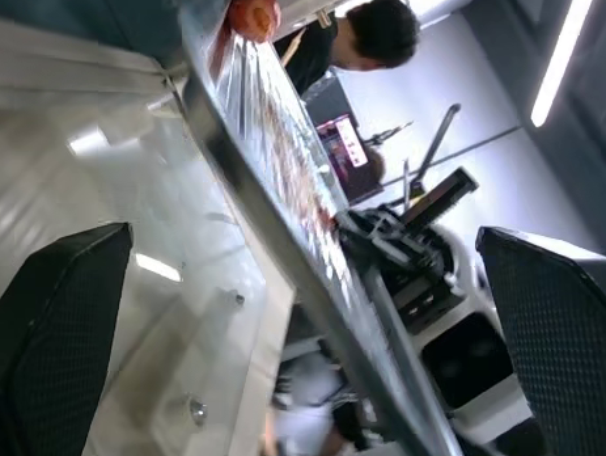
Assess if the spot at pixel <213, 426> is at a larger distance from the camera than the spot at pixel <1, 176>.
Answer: yes
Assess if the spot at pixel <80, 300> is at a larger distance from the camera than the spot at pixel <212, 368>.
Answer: no
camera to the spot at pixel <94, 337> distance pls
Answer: approximately 0.082 m
